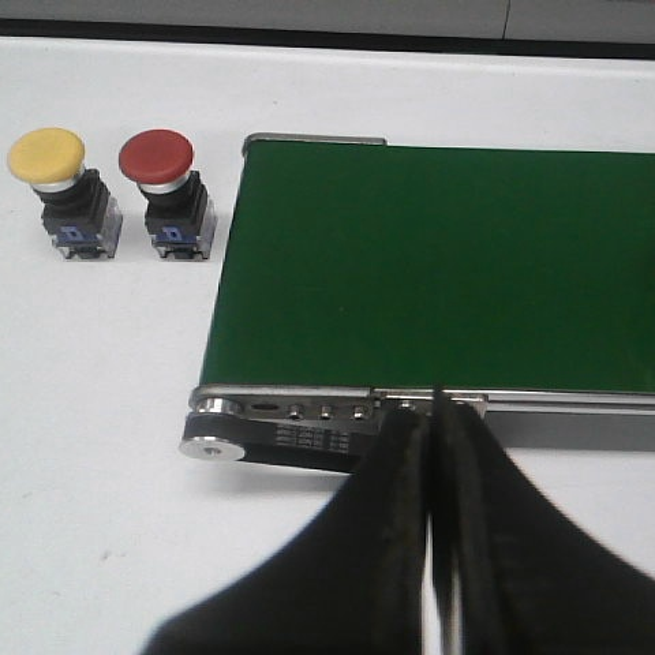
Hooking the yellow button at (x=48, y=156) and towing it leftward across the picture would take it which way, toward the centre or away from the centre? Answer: away from the centre
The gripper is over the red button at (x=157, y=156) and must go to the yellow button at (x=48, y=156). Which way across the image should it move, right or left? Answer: left
